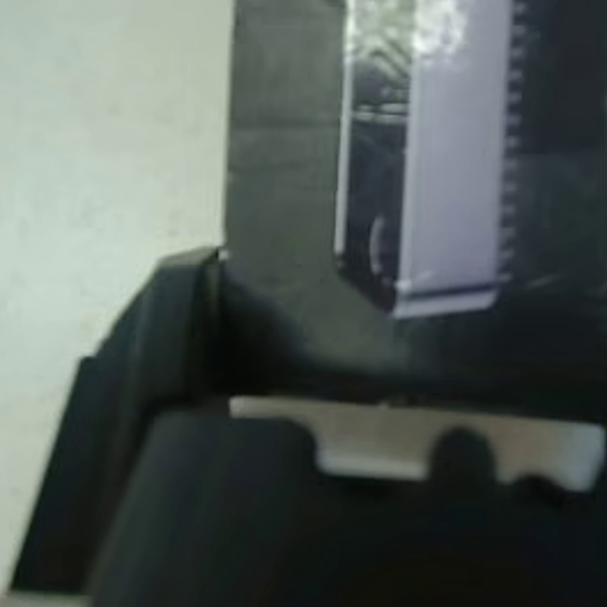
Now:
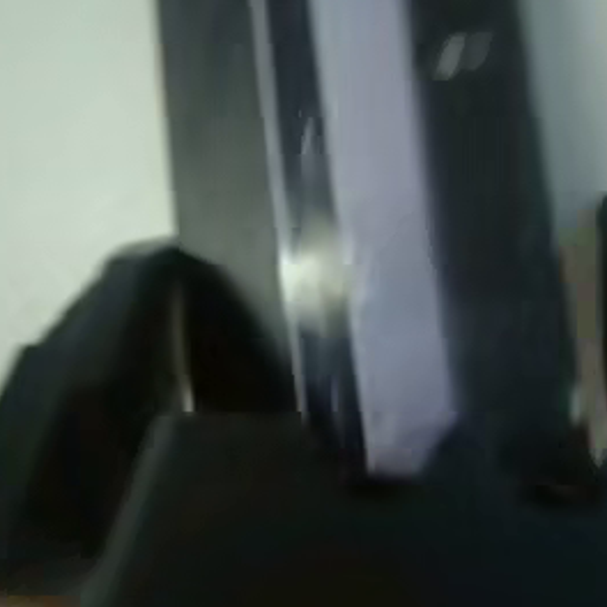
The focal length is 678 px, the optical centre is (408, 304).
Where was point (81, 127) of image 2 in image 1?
out of view
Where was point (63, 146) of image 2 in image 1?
out of view
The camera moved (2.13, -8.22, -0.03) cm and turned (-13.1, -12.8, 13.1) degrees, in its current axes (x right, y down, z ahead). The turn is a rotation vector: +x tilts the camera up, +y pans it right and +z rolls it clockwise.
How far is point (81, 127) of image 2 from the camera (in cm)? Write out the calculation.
In image 1: out of view, so can't triangulate
Depth by eye ≈ 13.7 cm
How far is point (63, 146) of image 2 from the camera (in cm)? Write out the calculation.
In image 1: out of view, so can't triangulate
Depth by eye ≈ 13.8 cm
